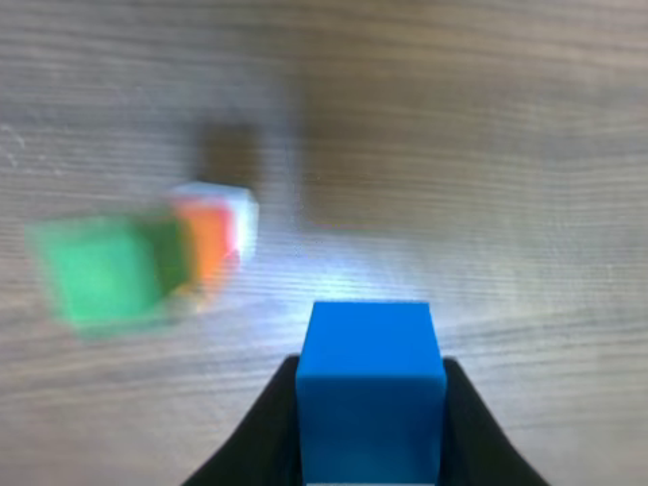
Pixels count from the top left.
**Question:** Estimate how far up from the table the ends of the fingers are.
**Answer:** The tips are 11.9cm up.

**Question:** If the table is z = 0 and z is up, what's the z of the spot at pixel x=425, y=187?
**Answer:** It's 0.0cm up.

